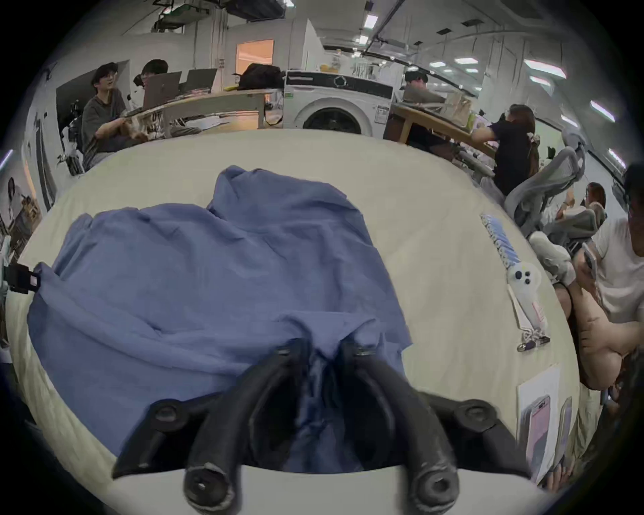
Input: hey which is further back, the point at (224,300) or the point at (475,303)
Output: The point at (475,303)
Input: Determine whether the point at (444,242) or the point at (192,270) is closer to the camera.
Output: The point at (192,270)
Input: does the camera sit more than 1000 mm from the point at (440,190)
Output: Nope
Input: Between the point at (453,322) and the point at (294,170), how much farther out is the latter? A rough figure will do.
Output: 184 mm
Input: What distance separates the point at (224,300) from the point at (453,322)? A rough figure will do.
Output: 242 mm
